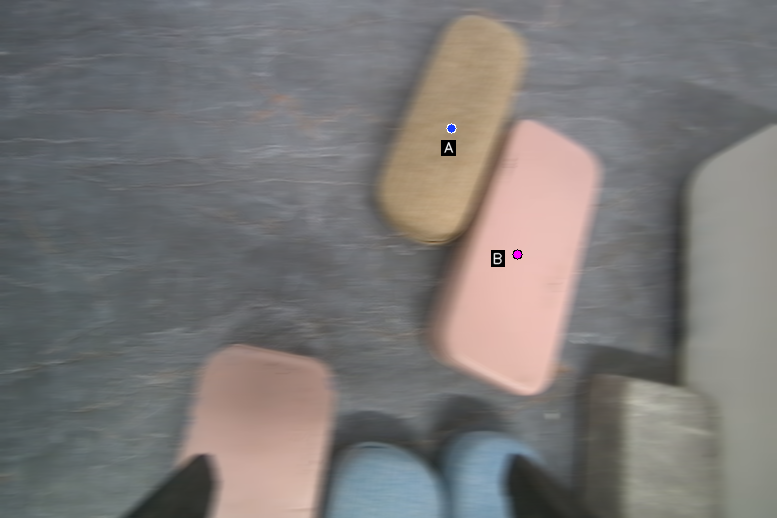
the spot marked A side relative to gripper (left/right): Right.
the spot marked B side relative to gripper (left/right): Right.
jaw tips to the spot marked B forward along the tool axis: 0.117 metres.
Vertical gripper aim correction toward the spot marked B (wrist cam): Up.
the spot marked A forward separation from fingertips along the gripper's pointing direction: 0.153 metres.
